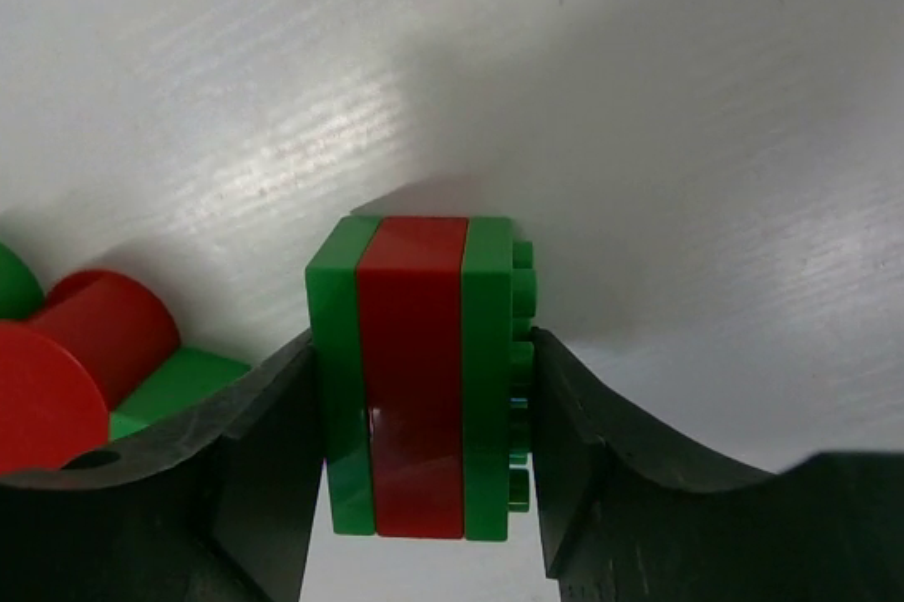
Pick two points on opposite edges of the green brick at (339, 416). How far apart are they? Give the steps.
Physical size: about 6.8 cm
Edge pixels: (337, 532), (343, 219)
Size in pixels = sqrt((343 - 337)^2 + (532 - 219)^2) = 313 px
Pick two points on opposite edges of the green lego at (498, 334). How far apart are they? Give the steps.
Physical size: about 6.9 cm
Edge pixels: (498, 218), (498, 539)
Size in pixels = 539 - 218 = 321 px
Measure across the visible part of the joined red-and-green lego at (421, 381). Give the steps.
Physical size: about 6.9 cm
Edge pixels: (421, 218), (421, 536)
Size in pixels = 536 - 218 = 318 px
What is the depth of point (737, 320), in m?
0.146
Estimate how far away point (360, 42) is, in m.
0.135
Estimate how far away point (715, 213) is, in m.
0.138
